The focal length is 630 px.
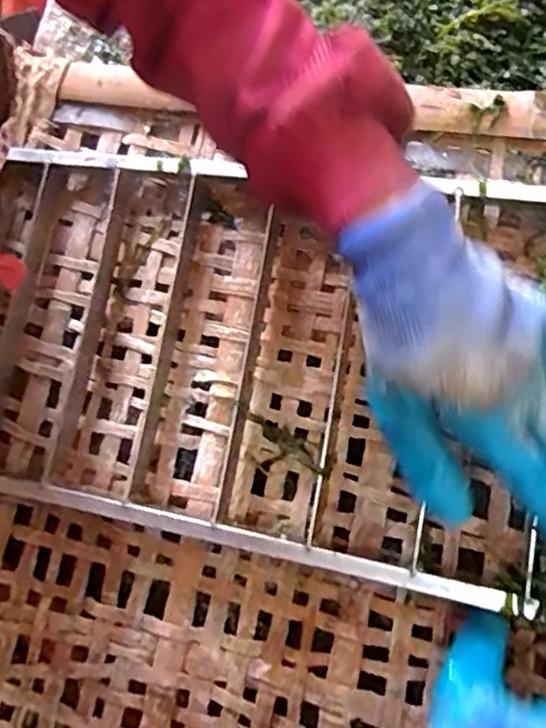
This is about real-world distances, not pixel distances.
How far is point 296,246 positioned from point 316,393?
10.4cm

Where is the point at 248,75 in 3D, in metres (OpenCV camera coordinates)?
(-0.012, -0.140, 0.287)

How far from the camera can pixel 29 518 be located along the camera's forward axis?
0.506 m

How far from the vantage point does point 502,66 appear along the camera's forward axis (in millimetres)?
489

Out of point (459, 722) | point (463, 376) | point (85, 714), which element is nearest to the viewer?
point (463, 376)

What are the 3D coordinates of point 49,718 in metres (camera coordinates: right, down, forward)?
(-0.139, 0.221, 0.482)

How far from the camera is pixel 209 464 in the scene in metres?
0.450

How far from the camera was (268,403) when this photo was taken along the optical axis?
44.3cm

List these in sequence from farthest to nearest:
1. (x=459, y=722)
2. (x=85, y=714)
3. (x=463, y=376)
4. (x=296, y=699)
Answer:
(x=85, y=714), (x=296, y=699), (x=459, y=722), (x=463, y=376)

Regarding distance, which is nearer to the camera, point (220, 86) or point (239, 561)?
point (220, 86)

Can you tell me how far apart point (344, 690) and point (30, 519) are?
0.248 meters

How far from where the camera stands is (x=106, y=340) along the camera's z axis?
483mm

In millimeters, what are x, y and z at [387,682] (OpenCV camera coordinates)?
(71, 181, 405)

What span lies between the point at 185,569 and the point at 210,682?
66mm

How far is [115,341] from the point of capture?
48.2cm

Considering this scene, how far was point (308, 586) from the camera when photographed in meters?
0.426

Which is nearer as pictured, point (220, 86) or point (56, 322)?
point (220, 86)

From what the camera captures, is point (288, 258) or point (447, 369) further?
point (288, 258)

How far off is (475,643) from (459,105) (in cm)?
31.9

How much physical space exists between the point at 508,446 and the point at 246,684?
0.243 metres

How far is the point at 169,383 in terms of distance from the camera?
46.4 cm

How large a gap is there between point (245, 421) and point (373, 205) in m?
0.208

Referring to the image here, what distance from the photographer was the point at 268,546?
1.341 ft
